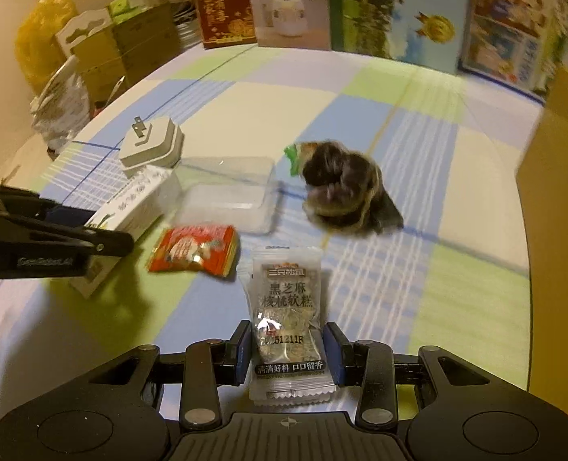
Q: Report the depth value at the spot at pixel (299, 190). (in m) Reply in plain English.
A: Depth: 0.25 metres.
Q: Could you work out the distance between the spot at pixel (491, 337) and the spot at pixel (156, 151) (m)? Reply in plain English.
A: Just about 0.32 metres.
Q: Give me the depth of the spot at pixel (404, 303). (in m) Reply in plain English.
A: Its depth is about 0.18 metres.
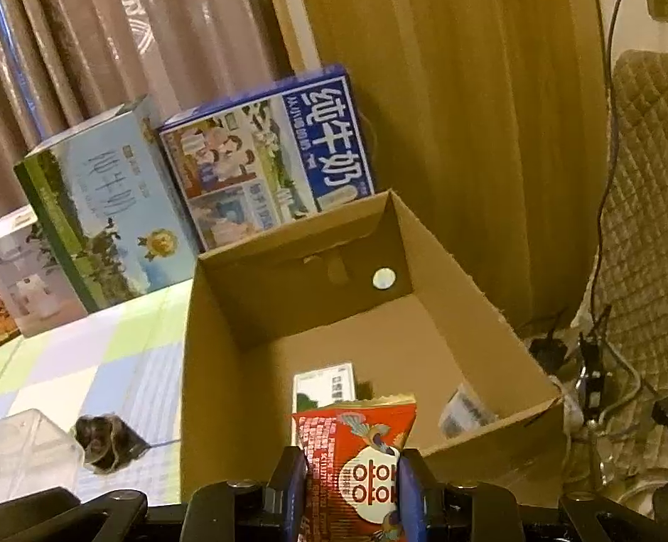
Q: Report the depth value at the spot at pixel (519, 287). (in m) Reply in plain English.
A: Depth: 1.04 metres.
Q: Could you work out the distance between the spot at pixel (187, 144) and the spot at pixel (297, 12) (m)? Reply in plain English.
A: Just about 0.37 metres.
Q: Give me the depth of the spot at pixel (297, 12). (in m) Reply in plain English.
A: Its depth is about 0.91 metres.
